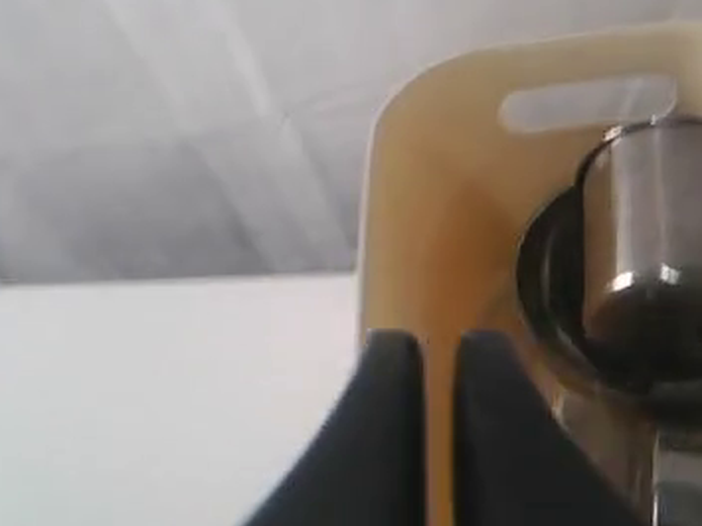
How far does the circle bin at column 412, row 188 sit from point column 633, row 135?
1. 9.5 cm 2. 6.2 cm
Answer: 1. 9.5 cm
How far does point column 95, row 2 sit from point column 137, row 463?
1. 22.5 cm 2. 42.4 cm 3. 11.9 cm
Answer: 1. 22.5 cm
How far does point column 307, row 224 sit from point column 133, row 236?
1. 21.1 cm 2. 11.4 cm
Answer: 2. 11.4 cm
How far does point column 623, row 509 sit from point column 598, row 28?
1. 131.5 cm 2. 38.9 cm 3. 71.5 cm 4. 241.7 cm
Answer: 2. 38.9 cm
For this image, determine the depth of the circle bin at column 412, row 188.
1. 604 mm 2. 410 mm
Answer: 2. 410 mm
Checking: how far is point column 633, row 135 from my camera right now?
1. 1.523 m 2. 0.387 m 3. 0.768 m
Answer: 2. 0.387 m
